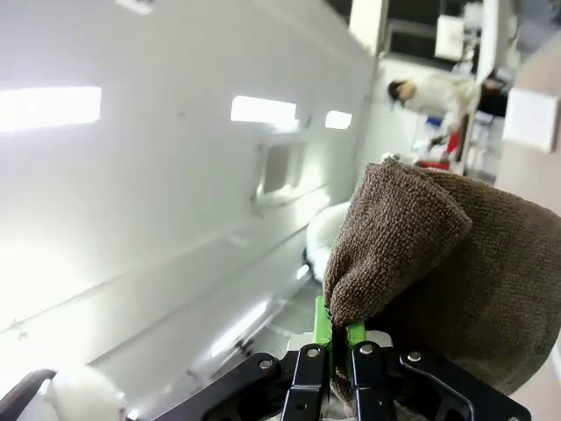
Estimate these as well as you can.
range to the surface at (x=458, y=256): 4.5 in
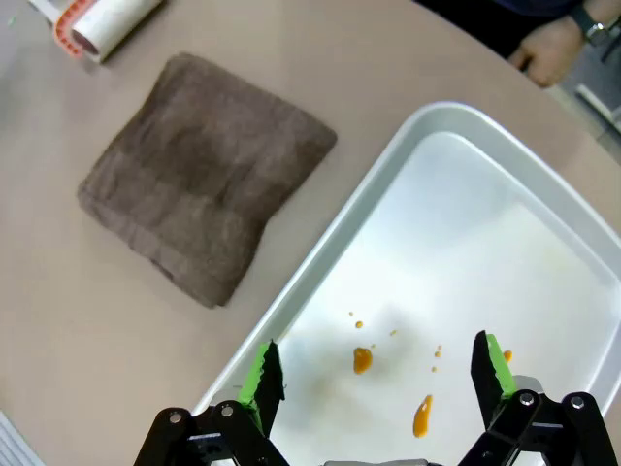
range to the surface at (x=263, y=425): 3.8 in
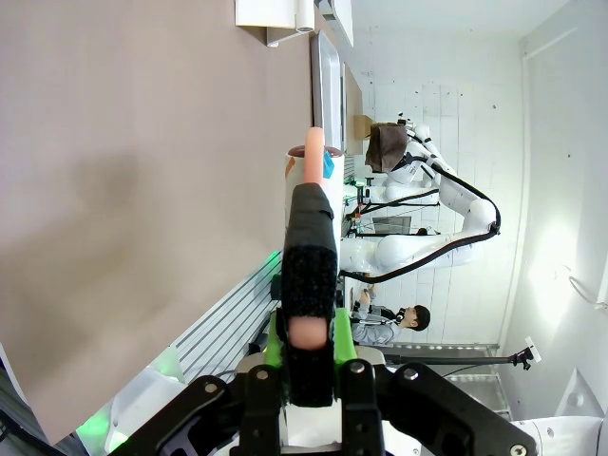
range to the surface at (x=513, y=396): 131.9 in
